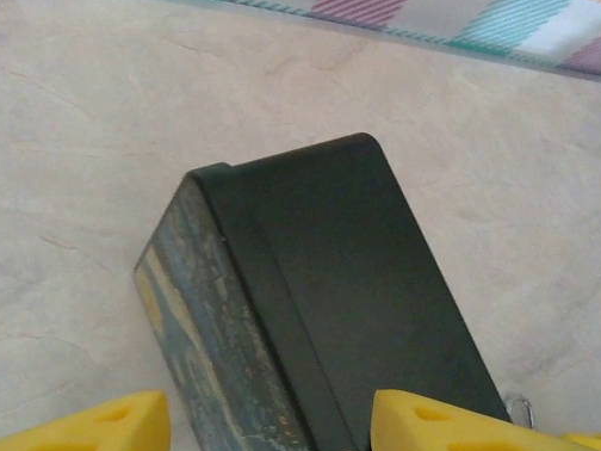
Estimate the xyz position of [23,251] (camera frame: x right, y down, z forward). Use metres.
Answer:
(-0.179, 0.016, 0.288)

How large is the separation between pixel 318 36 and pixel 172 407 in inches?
13.65

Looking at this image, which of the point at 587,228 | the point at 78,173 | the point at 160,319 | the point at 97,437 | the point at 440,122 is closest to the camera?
the point at 97,437

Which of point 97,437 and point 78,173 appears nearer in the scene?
point 97,437

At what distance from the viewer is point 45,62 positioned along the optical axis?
331mm

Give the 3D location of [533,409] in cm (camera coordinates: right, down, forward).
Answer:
(20.4, 16.2, 41.9)

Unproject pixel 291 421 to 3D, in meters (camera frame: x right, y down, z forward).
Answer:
(-0.003, 0.070, 0.164)

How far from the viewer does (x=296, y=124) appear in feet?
1.329

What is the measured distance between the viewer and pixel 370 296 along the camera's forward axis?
18.2 cm

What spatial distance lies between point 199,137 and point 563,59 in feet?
1.607

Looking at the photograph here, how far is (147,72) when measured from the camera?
36.2cm

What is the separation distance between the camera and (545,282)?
47.2 centimetres

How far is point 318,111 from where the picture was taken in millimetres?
420

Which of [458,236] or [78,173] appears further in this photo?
[458,236]

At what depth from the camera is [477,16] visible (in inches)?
19.90

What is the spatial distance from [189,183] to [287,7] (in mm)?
335

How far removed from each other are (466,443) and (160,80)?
35.6cm

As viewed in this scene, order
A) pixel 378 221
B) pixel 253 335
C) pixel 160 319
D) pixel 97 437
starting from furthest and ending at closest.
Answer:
1. pixel 160 319
2. pixel 378 221
3. pixel 253 335
4. pixel 97 437

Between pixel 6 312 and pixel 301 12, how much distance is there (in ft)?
1.211

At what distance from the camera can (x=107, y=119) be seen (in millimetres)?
337

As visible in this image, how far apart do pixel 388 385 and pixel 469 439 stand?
0.106m

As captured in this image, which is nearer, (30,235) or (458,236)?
(30,235)

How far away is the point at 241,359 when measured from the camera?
0.187 meters
